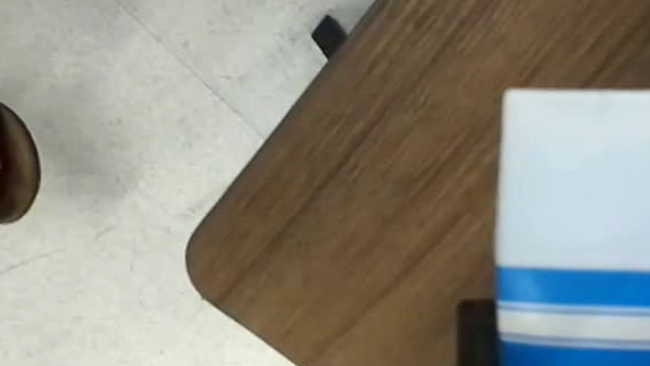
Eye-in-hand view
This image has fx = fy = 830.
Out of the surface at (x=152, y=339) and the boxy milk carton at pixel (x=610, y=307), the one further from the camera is the surface at (x=152, y=339).
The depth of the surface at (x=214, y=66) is 98.7 cm.
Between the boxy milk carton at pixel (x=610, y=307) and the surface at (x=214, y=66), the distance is 87.3 cm.
